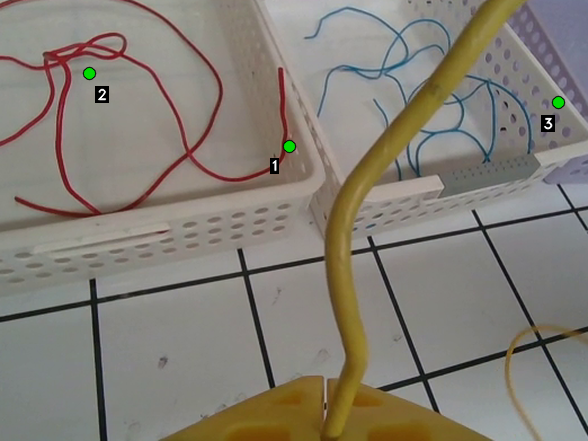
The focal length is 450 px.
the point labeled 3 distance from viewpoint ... 0.338 m
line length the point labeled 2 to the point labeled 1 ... 0.204 m
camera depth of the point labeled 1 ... 0.307 m
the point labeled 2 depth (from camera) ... 0.391 m
